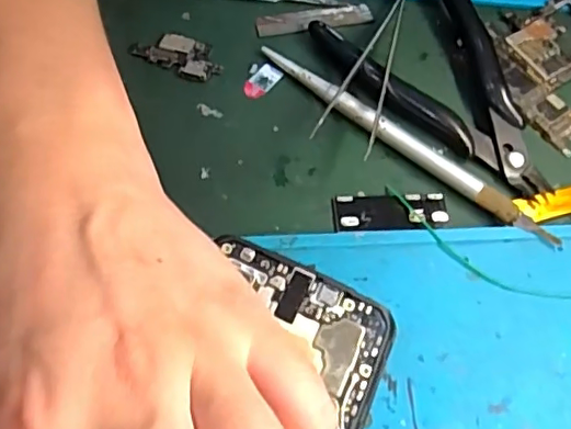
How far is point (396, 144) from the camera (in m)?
0.250
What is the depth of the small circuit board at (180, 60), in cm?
28.2
